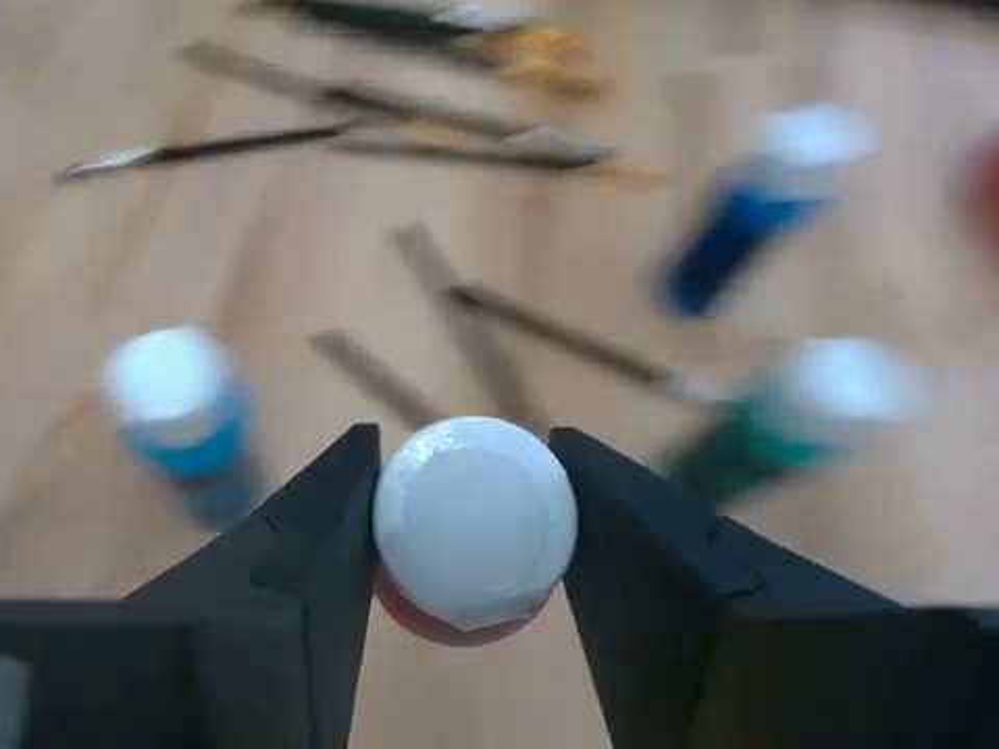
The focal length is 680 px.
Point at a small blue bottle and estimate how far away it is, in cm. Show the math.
Position in the image: (779, 188)
Endpoints: (678, 314), (839, 109)
Size in the image = √((839 - 678)² + (314 - 109)²) = 261 px
Physical size ≈ 10.3 cm
Depth = focal length · physical size / size in the image = 680 · 10.3 / 261 = 26.8 cm
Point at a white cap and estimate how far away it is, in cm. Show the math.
Position in the image: (473, 492)
Endpoints: (452, 421), (499, 624)
Size in the image = √((499 - 452)² + (624 - 421)²) = 208 px
Physical size ≈ 2.6 cm
Depth = focal length · physical size / size in the image = 680 · 2.6 / 208 = 8.5 cm
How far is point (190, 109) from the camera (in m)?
0.347
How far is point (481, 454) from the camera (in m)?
0.088
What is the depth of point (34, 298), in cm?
28.9
